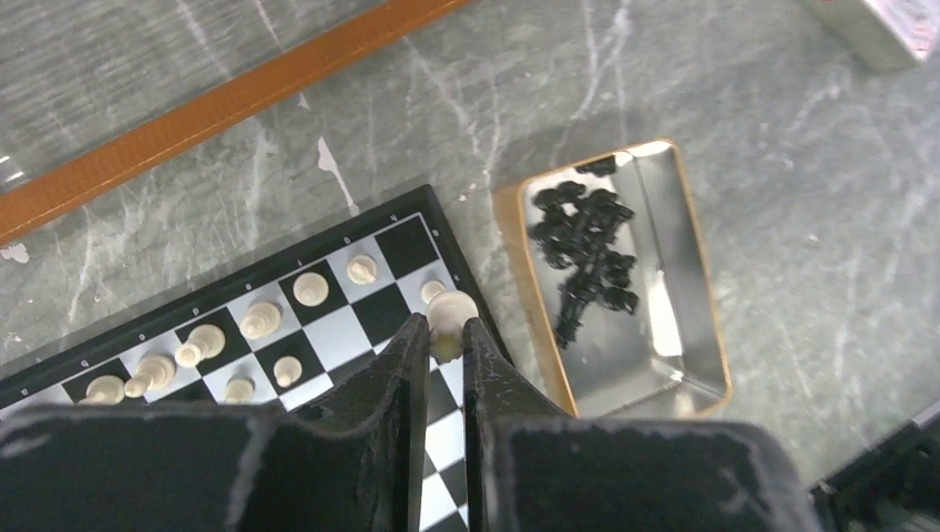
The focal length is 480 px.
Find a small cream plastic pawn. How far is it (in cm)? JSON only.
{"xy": [259, 324], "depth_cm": 27.9}
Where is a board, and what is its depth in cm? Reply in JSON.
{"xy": [334, 333], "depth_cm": 29.5}
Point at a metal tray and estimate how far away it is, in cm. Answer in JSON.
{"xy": [644, 366], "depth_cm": 37.1}
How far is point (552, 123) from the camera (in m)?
0.339
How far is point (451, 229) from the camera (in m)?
0.311
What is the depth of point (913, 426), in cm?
45.0
